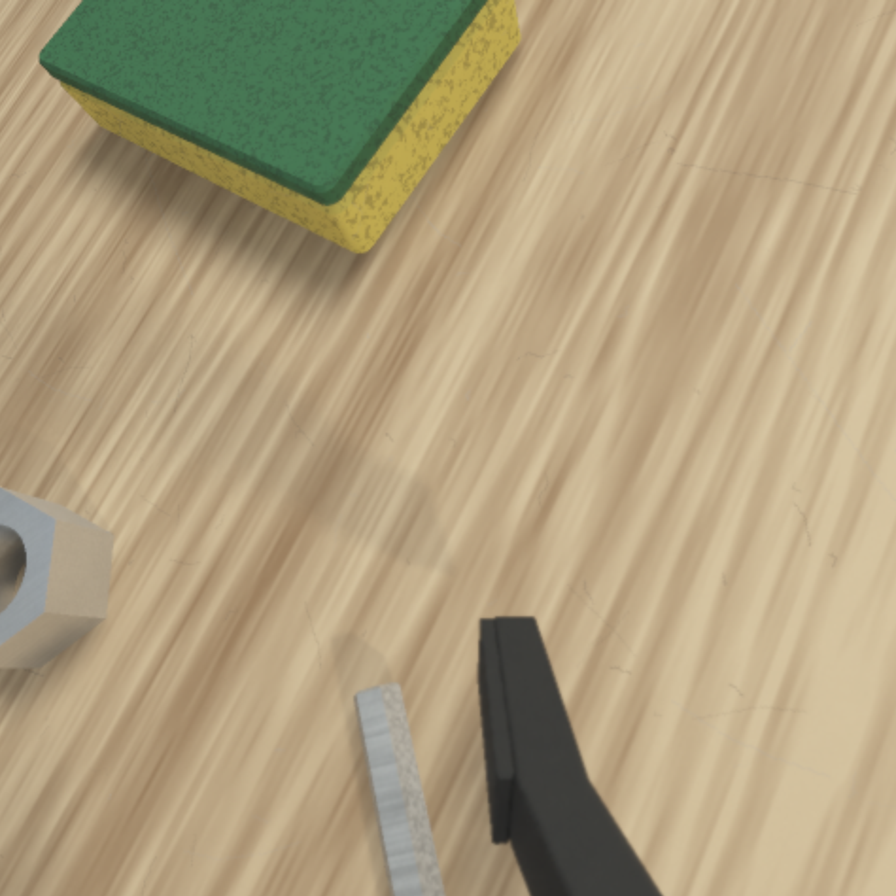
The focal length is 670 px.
Determine the lateral and vertical displacement of the end effector required to align it with the sponge at (290,93) in the gripper's frame. Measure in m. Just the number. Positive means right and up. Answer: [+0.003, +0.082]
How much does the wrist need to advance for the fingertips to be even with the sponge at (290,93)? Measure in m. Just the number. Answer: 0.082
Along the gripper's forward direction, how far do the fingertips have left to point (711,155)? Measure in m. Just the number. Answer: 0.071
Which way must you shift to be aligned with the driver bit at (397,798): left or right? Answer: right
After a 0.2 m push forward along its pointing axis, is the end effector still shy of point (551,46)? Answer: No.
how much do we translate the arm in the plane normal to the approach direction to target point (711,155)
Measure in m. Just the number. Positive means right and up. Answer: [+0.093, +0.069]
how do i move the hand so it points straight at point (551,46), left/right and up/down
Measure in m. Just the number. Count right and up as positive. Answer: [+0.063, +0.094]
